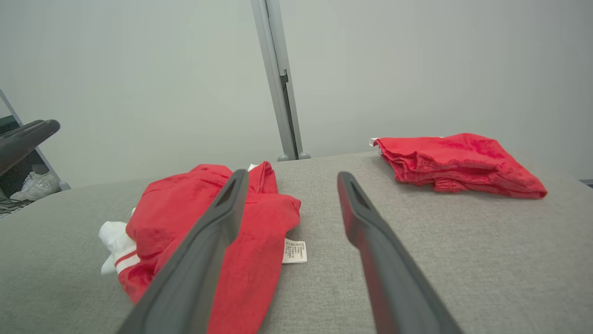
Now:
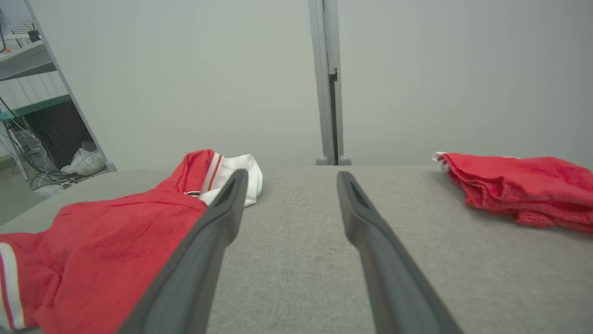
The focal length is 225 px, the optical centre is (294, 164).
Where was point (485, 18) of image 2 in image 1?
[412, 17]
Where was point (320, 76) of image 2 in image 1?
[272, 79]
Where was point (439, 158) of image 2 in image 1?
[374, 144]
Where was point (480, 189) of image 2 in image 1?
[402, 165]
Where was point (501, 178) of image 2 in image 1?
[415, 153]
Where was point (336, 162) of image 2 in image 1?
[297, 157]
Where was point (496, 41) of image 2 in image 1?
[424, 36]
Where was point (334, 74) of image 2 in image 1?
[285, 75]
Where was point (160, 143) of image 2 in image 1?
[116, 157]
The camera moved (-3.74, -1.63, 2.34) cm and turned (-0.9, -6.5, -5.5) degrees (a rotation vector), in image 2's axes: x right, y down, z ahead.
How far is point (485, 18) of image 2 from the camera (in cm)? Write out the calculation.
Match in image 1: (412, 17)
Lens distortion: too large to triangulate
Estimated depth ≈ 45.2 cm
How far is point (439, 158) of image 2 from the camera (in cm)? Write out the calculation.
Match in image 1: (374, 144)
Lens distortion: small
Corrected for the turn = (374, 144) rotated by (0.9, 6.5, 5.5) degrees = (406, 149)
Parallax in x = 406 − 439 = -33 px
Pixels from centre = 406 − 294 = 112 px
Depth = (focal length × move right − pixels from centre × move ahead) / parallax = (225 × (-3.74) − 112 × 2.34) / (-33) = (-841.5 − 262.08) / (-33) = -1103.58 / (-33) = 33.4 cm
